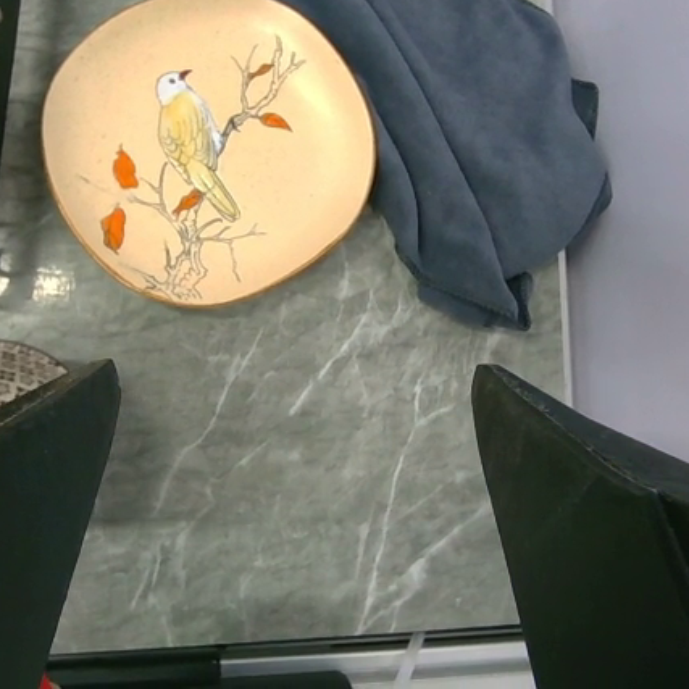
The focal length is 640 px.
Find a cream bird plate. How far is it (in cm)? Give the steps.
Location: (210, 128)
Opposite edges: (67, 223), (345, 65)
Size in pixels = sqrt((345 - 67)^2 + (223 - 65)^2) = 320 px
Physical size ≈ 19.8 cm
Distance = focal length * physical size / size in pixels = 640 * 19.8 / 320 = 39.6 cm
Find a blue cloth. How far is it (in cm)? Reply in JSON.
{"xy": [489, 184], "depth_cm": 41.7}
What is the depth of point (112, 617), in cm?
37.8
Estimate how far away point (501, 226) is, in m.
0.41
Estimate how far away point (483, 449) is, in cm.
14.1
